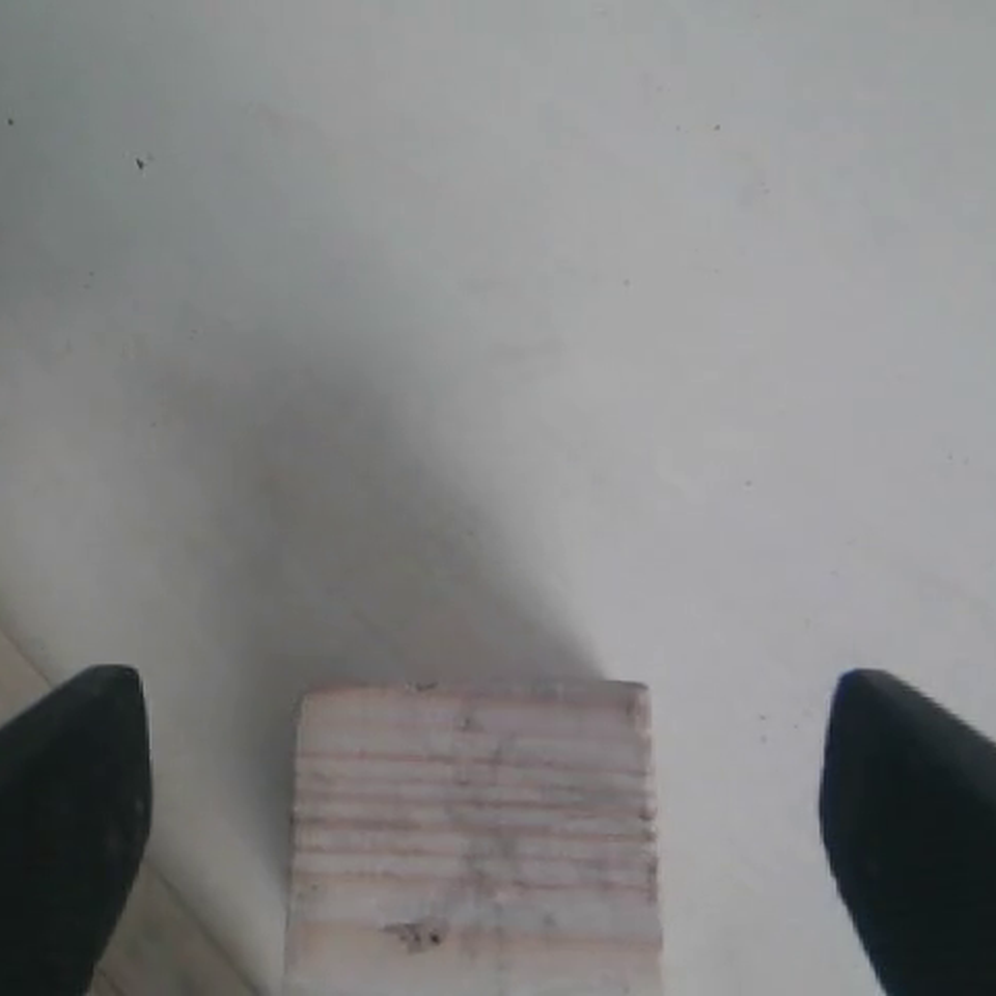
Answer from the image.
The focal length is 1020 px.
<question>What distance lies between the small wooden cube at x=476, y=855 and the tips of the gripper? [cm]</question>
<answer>3 cm.</answer>
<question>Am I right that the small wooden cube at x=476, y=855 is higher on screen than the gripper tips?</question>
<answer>No.</answer>
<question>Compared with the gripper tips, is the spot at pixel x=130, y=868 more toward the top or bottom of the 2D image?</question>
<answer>Bottom.</answer>
